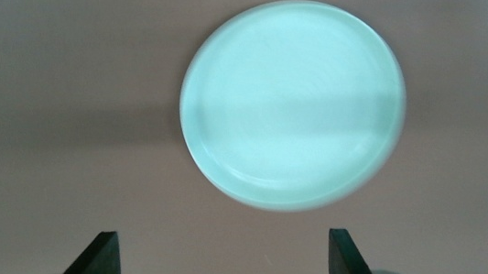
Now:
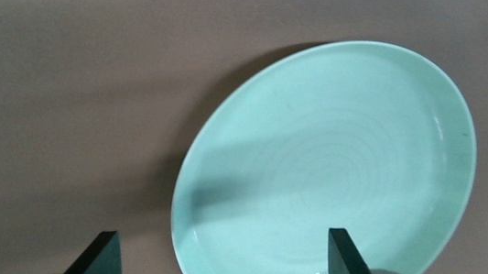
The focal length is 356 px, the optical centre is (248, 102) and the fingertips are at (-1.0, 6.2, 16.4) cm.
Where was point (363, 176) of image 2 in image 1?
[320, 107]
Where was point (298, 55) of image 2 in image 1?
[276, 8]
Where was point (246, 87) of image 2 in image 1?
[238, 27]
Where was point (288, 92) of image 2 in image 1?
[268, 35]
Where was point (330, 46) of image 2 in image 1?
[297, 4]
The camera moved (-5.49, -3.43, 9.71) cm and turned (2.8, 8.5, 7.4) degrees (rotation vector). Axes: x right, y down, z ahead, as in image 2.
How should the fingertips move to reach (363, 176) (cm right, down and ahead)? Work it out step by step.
In image 1: (320, 107)
Lens distortion: small
Without the rotation = (320, 107) rotated by (-2.8, -8.5, -7.4) degrees = (268, 118)
Parallax in x = 268 - 363 = -95 px
Pixels from centre = 268 - 248 = 20 px
Depth = (focal length * move right - pixels from centre * move ahead) / parallax = (356 * (-5.49) - 20 * 9.71) / (-95) = (-1954.44 - 194.2) / (-95) = -2148.64 / (-95) = 22.6 cm
Right of the camera = (x - centre x) * depth / focal length = (363 - 248) * 22.6 / 356 = 7.3 cm
Down from the camera = (y - centre y) * depth / focal length = (176 - 102) * 22.6 / 356 = 4.7 cm
Offset = (right, down, depth) - fingertips = (7.3, 4.7, 22.6) - (-1.0, 6.2, 16.4) = (8.3, -1.5, 6.2) cm
If I closed now, would that point be between the fingertips? no
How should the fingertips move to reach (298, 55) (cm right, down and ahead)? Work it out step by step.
In image 1: (276, 8)
Lens distortion: small
Without the rotation = (276, 8) rotated by (-2.8, -8.5, -7.4) degrees = (212, 27)
Parallax in x = 212 - 298 = -86 px
Pixels from centre = 212 - 248 = -36 px
Depth = (focal length * move right - pixels from centre * move ahead) / parallax = (356 * (-5.49) - (-36) * 9.71) / (-86) = (-1954.44 - (-349.56)) / (-86) = -1604.88 / (-86) = 18.7 cm
Right of the camera = (x - centre x) * depth / focal length = (298 - 248) * 18.7 / 356 = 2.6 cm
Down from the camera = (y - centre y) * depth / focal length = (55 - 102) * 18.7 / 356 = -2.5 cm
Offset = (right, down, depth) - fingertips = (2.6, -2.5, 18.7) - (-1.0, 6.2, 16.4) = (3.6, -8.7, 2.3) cm
If I closed now, would that point be between the fingertips? no
